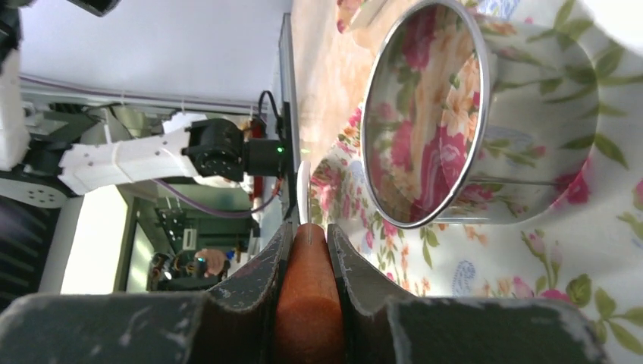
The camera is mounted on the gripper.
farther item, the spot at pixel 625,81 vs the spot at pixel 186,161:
the spot at pixel 186,161
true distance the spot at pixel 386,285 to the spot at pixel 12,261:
418.6 centimeters
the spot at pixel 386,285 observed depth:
7.9 centimeters
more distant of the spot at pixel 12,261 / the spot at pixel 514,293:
the spot at pixel 12,261
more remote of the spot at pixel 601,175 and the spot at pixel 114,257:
the spot at pixel 114,257
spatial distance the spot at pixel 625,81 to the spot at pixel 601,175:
2.2 centimeters
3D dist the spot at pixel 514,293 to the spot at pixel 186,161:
46.5 centimeters
